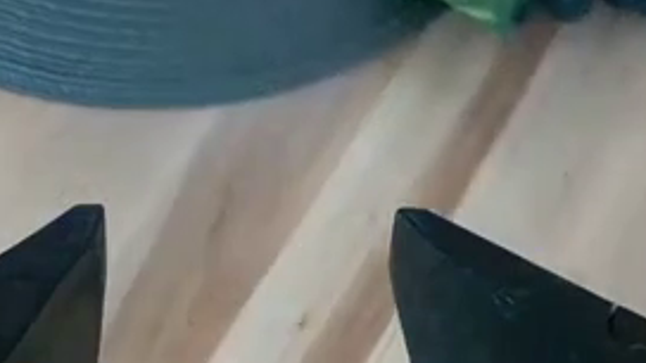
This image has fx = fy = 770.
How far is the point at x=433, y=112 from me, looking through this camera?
Roughly 0.286 metres

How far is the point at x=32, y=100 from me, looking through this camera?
Roughly 0.237 metres

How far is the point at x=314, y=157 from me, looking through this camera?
Roughly 0.268 metres

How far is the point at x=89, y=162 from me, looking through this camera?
Roughly 0.241 metres

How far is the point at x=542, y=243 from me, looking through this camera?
Roughly 0.292 metres

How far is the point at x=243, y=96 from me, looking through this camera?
Roughly 0.261 metres

